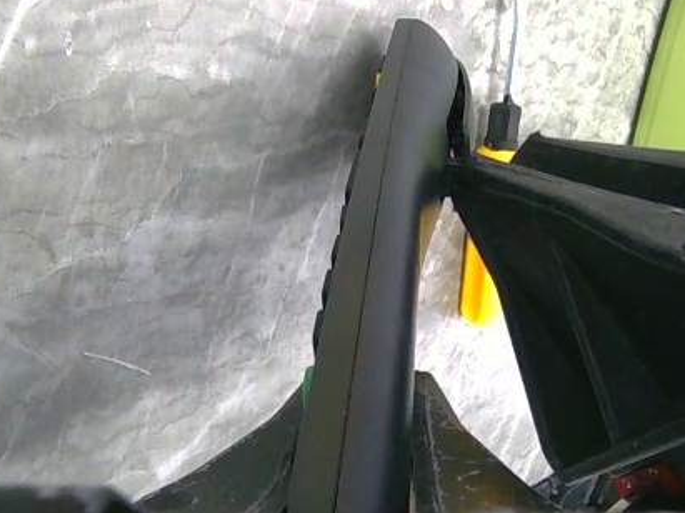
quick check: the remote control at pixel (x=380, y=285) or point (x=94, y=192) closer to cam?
the remote control at pixel (x=380, y=285)

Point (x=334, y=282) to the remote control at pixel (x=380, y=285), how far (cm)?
0.8 cm

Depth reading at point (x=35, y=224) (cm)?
15.3 cm

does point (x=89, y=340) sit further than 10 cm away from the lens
yes

